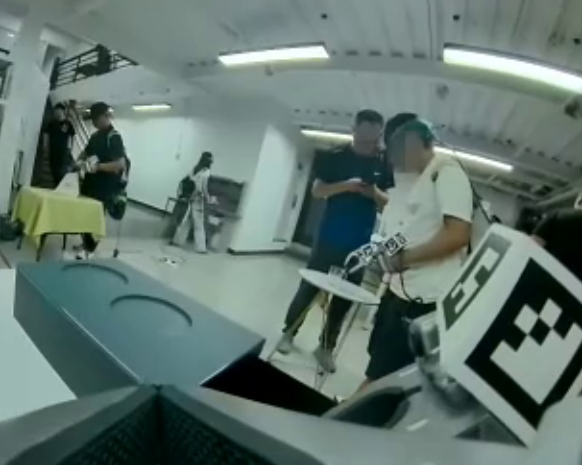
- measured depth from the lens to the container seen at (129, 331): 0.20 m
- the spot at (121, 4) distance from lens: 2.45 m
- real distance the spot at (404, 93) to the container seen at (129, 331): 4.57 m
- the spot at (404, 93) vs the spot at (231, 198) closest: the spot at (404, 93)
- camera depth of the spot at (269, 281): 4.23 m
